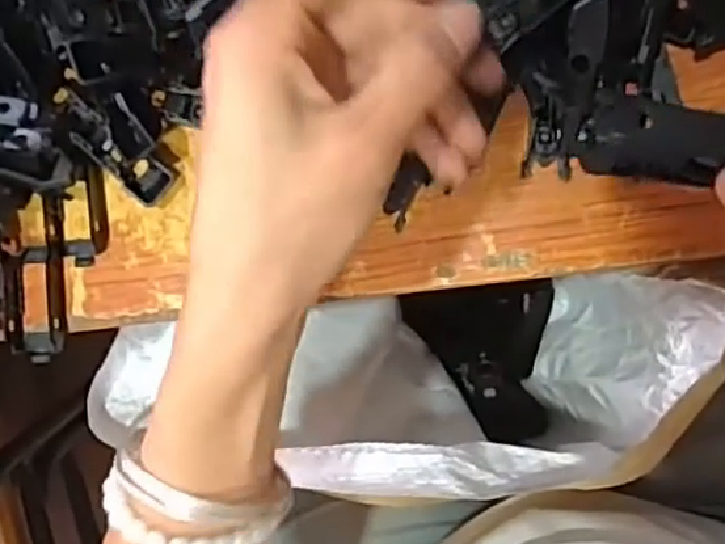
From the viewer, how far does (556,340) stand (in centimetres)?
52.3

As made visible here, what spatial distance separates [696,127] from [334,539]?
1.100ft

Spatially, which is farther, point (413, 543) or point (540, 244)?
point (413, 543)

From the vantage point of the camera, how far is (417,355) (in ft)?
1.832

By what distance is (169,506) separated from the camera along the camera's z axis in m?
0.273

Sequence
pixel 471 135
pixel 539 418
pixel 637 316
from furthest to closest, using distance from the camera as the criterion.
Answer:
1. pixel 539 418
2. pixel 637 316
3. pixel 471 135

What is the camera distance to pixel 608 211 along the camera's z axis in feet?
1.167

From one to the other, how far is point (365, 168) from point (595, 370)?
0.302 m

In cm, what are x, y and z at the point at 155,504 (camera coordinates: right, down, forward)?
(-6.8, 7.6, 27.2)

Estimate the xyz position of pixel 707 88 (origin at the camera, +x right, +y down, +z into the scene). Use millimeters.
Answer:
(147, -78, 348)

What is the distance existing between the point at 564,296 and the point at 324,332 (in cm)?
17.0

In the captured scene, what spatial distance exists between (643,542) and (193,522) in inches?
7.70

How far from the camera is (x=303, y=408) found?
18.91 inches

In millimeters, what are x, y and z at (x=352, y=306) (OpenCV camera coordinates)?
(-6, 21, 512)

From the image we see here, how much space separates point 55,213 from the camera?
0.377 m

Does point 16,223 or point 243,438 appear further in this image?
point 16,223

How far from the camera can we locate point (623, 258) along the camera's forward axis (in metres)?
0.356

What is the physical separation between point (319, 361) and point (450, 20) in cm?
29.4

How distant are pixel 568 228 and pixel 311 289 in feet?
0.545

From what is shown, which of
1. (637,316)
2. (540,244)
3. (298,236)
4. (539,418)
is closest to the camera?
(298,236)

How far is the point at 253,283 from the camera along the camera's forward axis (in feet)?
0.736

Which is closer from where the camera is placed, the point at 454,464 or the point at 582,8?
the point at 582,8

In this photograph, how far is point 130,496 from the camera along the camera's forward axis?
27.3cm
